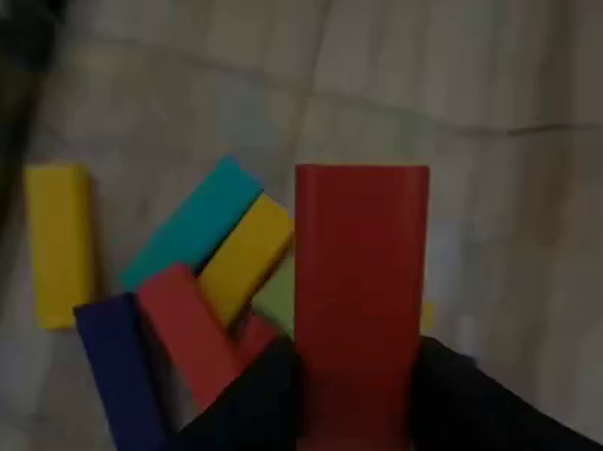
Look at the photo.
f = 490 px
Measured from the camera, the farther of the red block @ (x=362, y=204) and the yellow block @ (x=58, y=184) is the yellow block.
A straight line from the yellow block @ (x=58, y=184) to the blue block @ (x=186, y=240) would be 64 mm long.
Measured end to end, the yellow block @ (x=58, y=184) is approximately 74 mm.
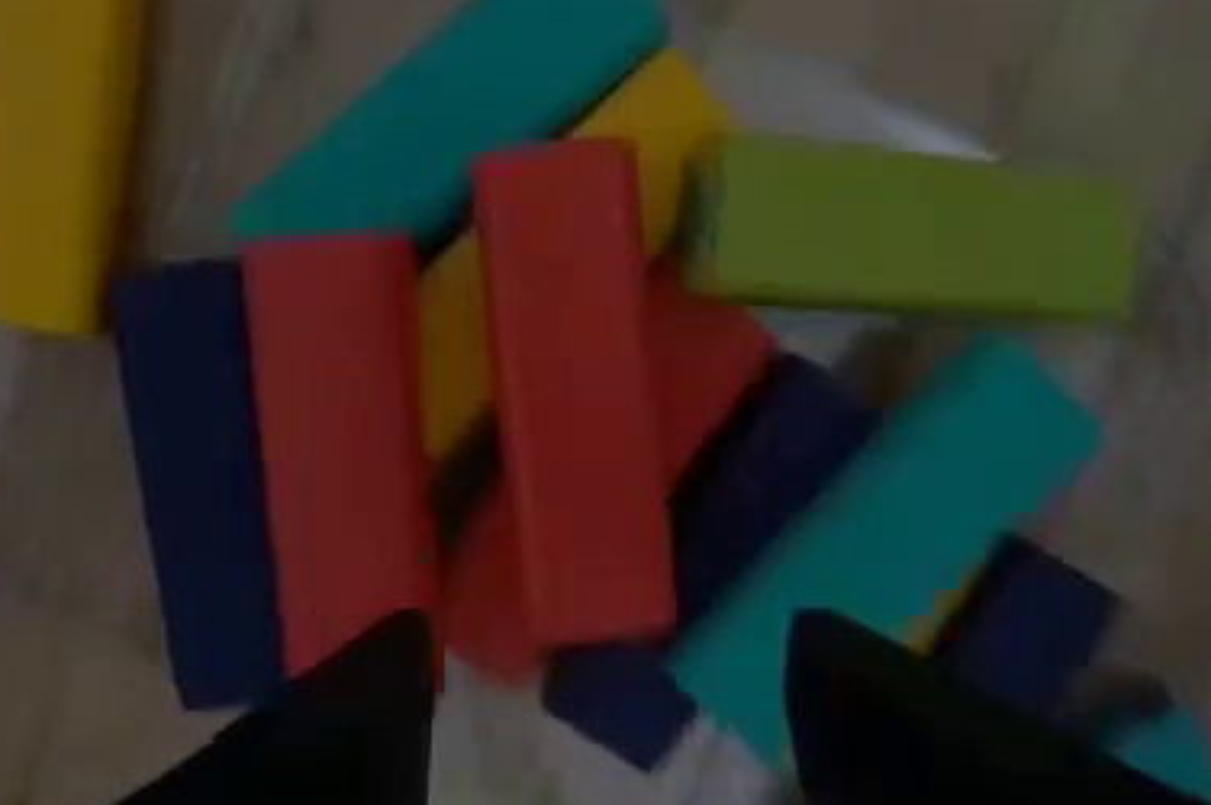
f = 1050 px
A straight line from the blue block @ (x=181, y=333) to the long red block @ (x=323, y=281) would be 23 mm long.
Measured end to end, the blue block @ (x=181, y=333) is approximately 74 mm.
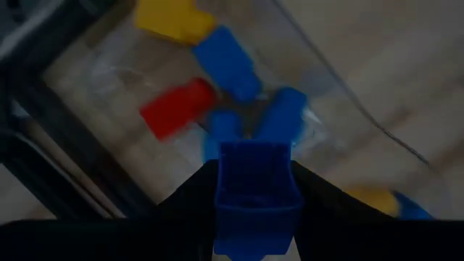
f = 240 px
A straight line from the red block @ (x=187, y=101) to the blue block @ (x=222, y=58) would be 45 mm long.
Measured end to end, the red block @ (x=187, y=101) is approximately 61 mm.
